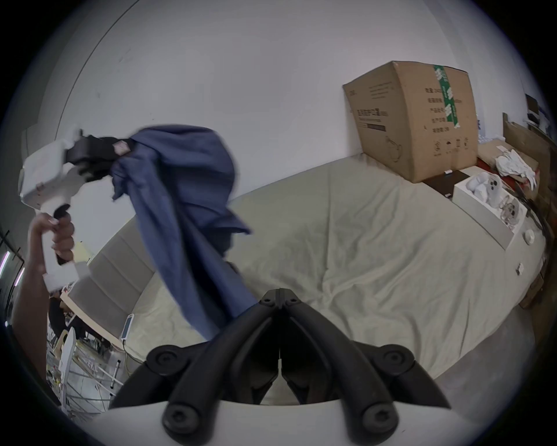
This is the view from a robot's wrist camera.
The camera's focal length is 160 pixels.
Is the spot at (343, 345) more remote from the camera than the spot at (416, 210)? no
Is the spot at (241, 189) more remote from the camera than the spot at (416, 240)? yes
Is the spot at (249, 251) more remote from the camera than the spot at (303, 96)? no
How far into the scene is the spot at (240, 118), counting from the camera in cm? 94.9
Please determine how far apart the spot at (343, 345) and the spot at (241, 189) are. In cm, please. 126.7
